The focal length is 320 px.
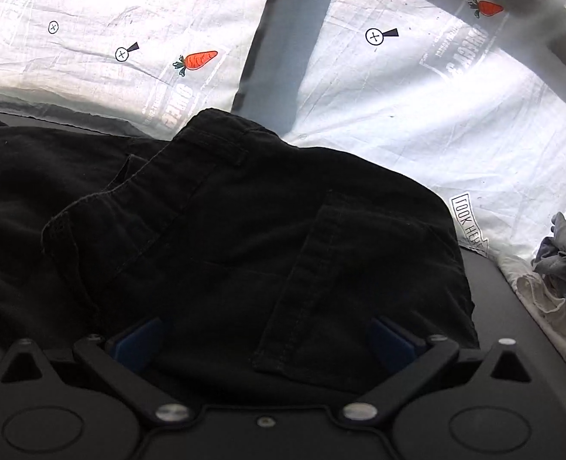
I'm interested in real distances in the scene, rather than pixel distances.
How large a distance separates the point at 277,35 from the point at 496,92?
407mm

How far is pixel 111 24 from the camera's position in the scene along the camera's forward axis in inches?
16.46

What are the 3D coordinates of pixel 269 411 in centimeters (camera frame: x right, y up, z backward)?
(-0.2, -3.6, -5.5)

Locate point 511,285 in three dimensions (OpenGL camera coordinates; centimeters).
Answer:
(45.0, -10.5, -50.0)

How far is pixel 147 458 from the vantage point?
0.04 m

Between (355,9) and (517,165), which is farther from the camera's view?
(517,165)

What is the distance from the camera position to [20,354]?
0.06 meters

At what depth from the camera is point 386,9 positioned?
0.40 meters

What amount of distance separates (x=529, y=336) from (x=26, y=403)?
0.55 m

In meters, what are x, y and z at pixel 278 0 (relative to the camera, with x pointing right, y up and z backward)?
(-0.004, 0.359, -0.404)

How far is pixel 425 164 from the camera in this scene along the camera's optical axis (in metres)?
0.52

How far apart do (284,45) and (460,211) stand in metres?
0.44

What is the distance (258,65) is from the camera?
450 mm

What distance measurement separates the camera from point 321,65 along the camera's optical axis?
450mm

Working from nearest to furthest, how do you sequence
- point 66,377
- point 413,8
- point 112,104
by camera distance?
point 66,377 → point 413,8 → point 112,104

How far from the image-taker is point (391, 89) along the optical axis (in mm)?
464

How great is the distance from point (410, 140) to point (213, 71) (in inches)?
13.61

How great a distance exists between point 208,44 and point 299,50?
0.15 meters

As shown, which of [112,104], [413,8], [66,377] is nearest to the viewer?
[66,377]

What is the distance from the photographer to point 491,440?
39 millimetres

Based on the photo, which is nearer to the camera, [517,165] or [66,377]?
[66,377]

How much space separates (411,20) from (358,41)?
105 millimetres

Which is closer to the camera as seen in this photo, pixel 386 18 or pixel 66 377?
pixel 66 377
